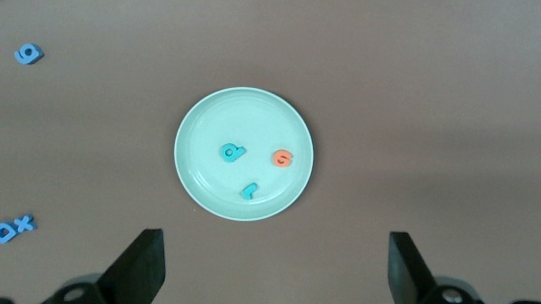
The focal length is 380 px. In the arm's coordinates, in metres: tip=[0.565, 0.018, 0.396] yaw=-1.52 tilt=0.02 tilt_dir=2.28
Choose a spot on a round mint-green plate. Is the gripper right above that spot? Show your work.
Round mint-green plate: at (249, 118)
Spot straight below the gripper: (300, 107)
Gap right in the picture ≈ -0.074 m
Gap up in the picture ≈ -0.016 m
Picture right, in the arm's axes = (cos(yaw), sin(yaw)) = (cos(-1.52), sin(-1.52)) = (0.051, -0.999)
Picture up, in the arm's axes = (-sin(yaw), cos(yaw)) = (0.999, 0.051)
Move = gap right × picture right + gap up × picture up = -0.074 × (0.051, -0.999) + (-0.016) × (0.999, 0.051) = (-0.020, 0.073) m
Goal = tip + move = (0.565, 0.018) + (-0.020, 0.073) = (0.545, 0.091) m
Distance to move = √((-0.020)² + 0.073²) = 0.076 m
Lined up (within 0.02 m)? 0.076 ≥ 0.02, so no
